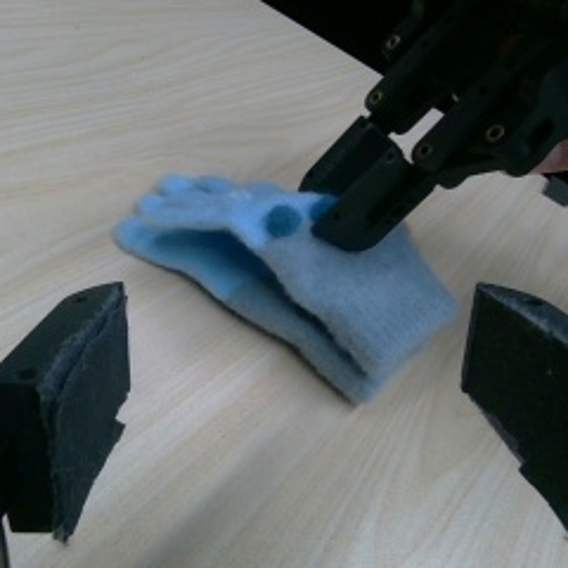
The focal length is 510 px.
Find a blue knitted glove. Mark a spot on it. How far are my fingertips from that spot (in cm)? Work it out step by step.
Where the fingertips would meet: at (300, 313), depth ≈ 11.2 cm
Blue knitted glove: at (356, 306), depth ≈ 18.4 cm
Forward = object depth - fingertip depth = 18.4 - 11.2 = 7.2 cm
Right of the fingertips ≈ 2.7 cm
Down from the fingertips ≈ 0.2 cm
Straight-line distance = √(forward² + right² + down²) = √(7.2² + 2.7² + 0.2²) = 7.7 cm
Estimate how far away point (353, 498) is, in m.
0.17
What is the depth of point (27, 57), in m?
0.29
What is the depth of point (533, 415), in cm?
8.1
